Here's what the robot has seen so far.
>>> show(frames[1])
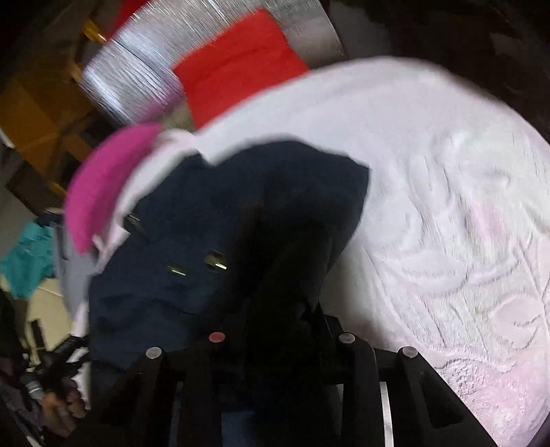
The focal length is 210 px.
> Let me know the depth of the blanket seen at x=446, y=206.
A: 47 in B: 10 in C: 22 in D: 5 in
D: 5 in
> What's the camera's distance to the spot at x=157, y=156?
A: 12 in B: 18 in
B: 18 in
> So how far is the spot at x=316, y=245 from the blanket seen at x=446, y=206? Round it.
5 in.
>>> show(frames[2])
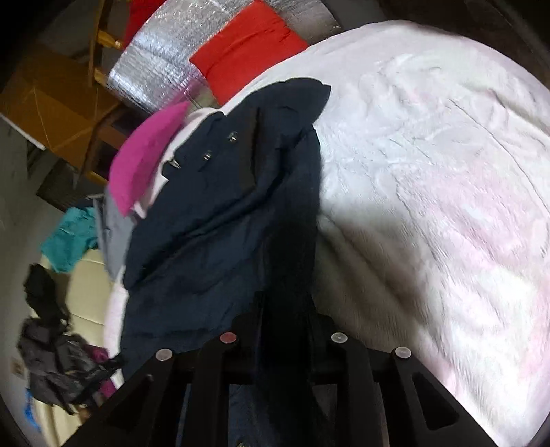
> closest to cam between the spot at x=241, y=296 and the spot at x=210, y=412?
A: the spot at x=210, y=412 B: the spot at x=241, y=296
A: the spot at x=210, y=412
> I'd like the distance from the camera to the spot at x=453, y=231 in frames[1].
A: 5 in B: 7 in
A: 5 in
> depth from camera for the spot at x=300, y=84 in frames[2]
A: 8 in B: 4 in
A: 8 in
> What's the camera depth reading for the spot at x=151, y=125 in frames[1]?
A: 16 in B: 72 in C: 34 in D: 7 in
A: 16 in
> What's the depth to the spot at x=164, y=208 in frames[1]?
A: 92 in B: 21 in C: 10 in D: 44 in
C: 10 in
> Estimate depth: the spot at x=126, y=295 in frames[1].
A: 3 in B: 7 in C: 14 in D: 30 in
B: 7 in
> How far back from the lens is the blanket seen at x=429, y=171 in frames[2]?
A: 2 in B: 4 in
B: 4 in
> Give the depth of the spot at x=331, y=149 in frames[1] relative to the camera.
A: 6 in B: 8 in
B: 8 in
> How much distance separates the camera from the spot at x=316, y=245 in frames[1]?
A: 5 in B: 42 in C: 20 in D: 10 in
A: 5 in
